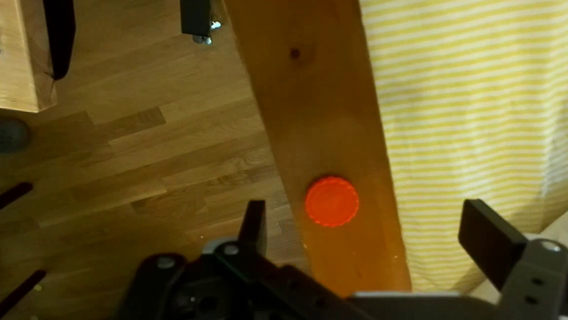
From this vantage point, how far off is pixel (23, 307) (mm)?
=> 1548
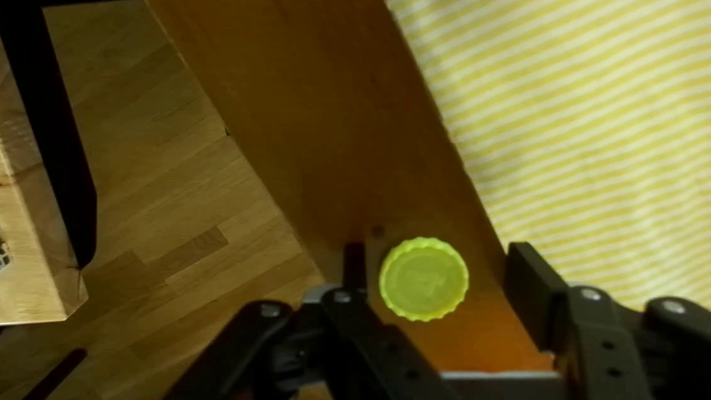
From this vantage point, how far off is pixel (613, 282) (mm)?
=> 287
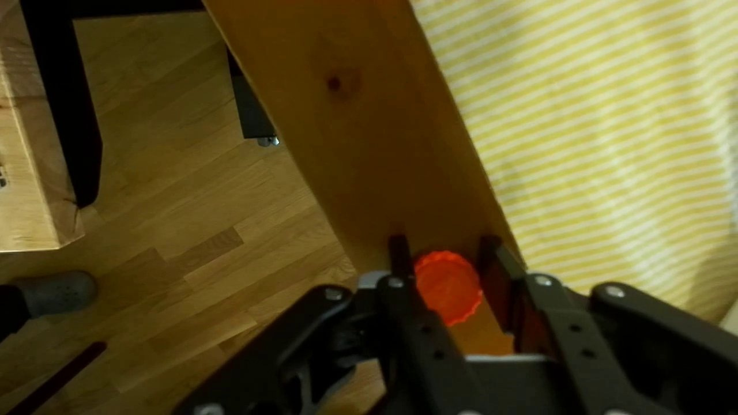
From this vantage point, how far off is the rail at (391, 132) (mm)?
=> 158
